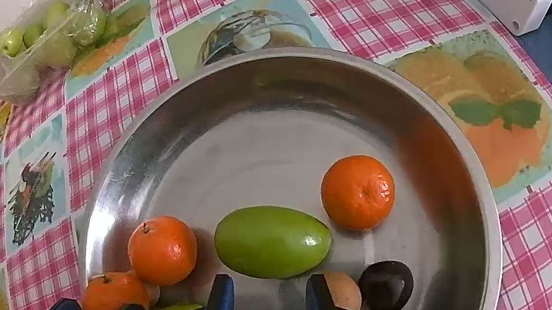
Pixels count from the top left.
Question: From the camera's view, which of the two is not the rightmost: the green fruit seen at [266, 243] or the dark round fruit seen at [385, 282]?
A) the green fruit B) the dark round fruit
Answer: A) the green fruit

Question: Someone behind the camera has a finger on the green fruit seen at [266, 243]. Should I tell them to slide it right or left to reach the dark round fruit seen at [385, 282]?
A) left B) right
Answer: B) right

